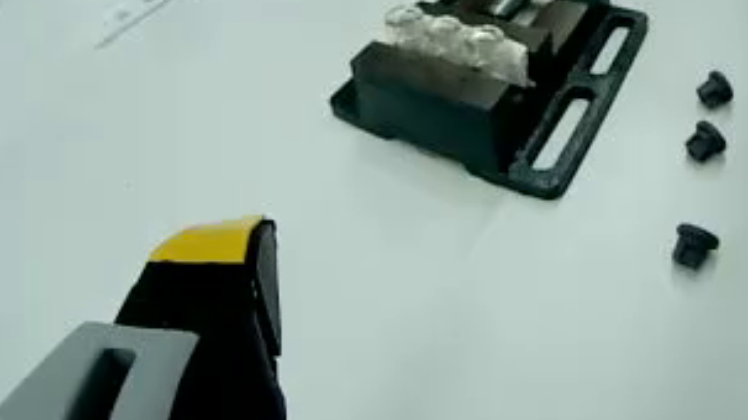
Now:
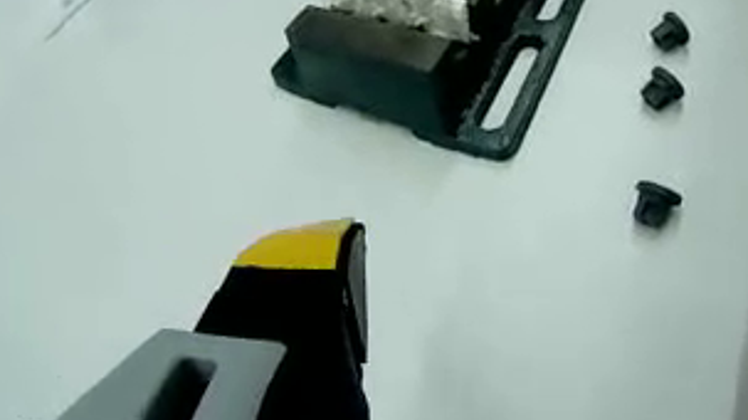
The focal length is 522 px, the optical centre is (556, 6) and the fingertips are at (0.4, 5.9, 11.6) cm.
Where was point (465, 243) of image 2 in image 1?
[511, 272]
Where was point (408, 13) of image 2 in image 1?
[471, 54]
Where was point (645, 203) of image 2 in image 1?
[684, 245]
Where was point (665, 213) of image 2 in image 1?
[703, 256]
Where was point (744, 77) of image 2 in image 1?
out of view
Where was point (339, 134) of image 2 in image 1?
[393, 164]
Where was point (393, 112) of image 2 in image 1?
[448, 147]
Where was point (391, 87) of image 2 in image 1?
[448, 123]
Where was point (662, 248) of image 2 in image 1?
[699, 287]
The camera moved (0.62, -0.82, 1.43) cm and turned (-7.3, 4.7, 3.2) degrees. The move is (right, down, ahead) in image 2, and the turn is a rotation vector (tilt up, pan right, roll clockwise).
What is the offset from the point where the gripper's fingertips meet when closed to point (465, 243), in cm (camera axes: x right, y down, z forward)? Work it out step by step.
Same point in image 1: (511, 272)
Lens distortion: too large to triangulate
Depth by eye: about 18.6 cm
Right of the camera: about -3.6 cm
Down from the camera: about 9.2 cm
Offset = (right, down, depth) - fingertips = (-3.6, 9.2, 18.6) - (0.4, 5.9, 11.6) = (-4.0, 3.3, 7.0) cm
Between the fingers? no
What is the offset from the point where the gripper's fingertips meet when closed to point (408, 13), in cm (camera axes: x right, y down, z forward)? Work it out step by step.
Same point in image 1: (471, 54)
Lens distortion: too large to triangulate
Depth by eye: about 21.7 cm
Right of the camera = (x - centre x) * depth / focal length = (408 - 556) * 21.7 / 522 = -6.2 cm
Down from the camera = (y - centre y) * depth / focal length = (13 - 6) * 21.7 / 522 = 0.3 cm
Offset = (right, down, depth) - fingertips = (-6.2, 0.3, 21.7) - (0.4, 5.9, 11.6) = (-6.6, -5.6, 10.1) cm
Between the fingers? no
